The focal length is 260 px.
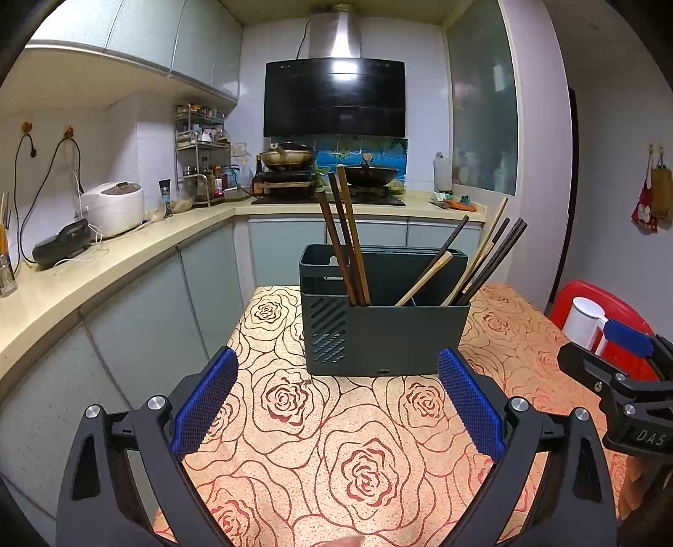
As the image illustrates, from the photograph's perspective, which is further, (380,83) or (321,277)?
(380,83)

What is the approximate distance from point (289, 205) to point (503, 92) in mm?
1119

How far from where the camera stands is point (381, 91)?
1221 mm

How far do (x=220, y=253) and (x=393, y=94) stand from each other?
1307mm

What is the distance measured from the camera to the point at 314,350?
32.5cm

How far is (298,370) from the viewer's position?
13.81 inches

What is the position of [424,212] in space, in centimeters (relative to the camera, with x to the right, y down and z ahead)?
(39.8, -30.0, 109.0)

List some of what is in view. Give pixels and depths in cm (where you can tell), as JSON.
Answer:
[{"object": "brown group", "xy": [348, 234]}, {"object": "rice cooker", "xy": [111, 208]}, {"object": "dark group", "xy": [492, 256]}, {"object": "dark grey utensil holder", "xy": [385, 319], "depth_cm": 29.8}, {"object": "counter", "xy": [105, 269]}, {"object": "rose-patterned table", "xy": [336, 442], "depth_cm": 24.3}]

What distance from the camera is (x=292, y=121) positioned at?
4.338 ft

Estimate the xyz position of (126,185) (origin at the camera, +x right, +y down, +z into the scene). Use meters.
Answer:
(-0.823, -0.368, 0.721)

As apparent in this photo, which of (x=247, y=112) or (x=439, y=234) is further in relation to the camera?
(x=247, y=112)

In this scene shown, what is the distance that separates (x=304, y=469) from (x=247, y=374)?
0.550ft

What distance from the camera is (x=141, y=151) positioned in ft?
2.698

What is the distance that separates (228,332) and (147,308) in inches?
22.45

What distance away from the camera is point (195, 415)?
0.063 meters

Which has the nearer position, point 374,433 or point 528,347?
point 374,433

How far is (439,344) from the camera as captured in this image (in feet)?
1.023

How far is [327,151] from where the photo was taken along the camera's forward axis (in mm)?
1500
